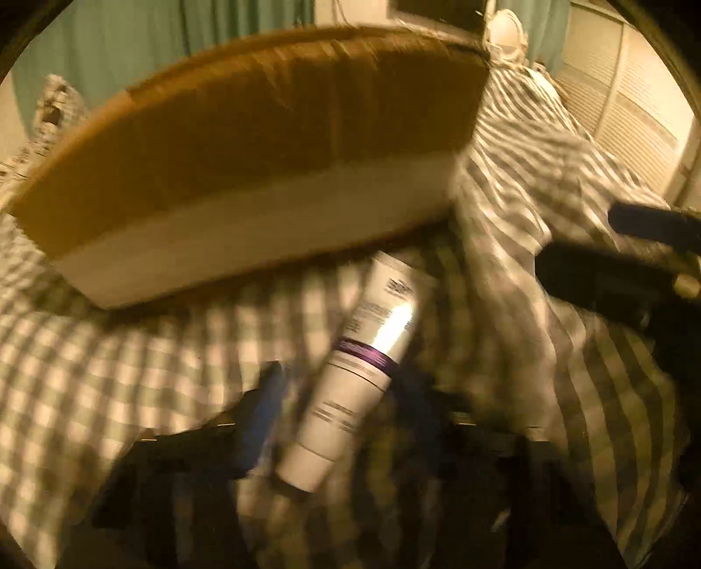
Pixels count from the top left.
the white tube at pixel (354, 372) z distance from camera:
10.3 cm
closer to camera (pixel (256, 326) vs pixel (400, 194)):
Pixel (400, 194)
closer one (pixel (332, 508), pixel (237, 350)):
Pixel (332, 508)
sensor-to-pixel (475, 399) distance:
8.4 cm
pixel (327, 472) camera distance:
8.7 cm
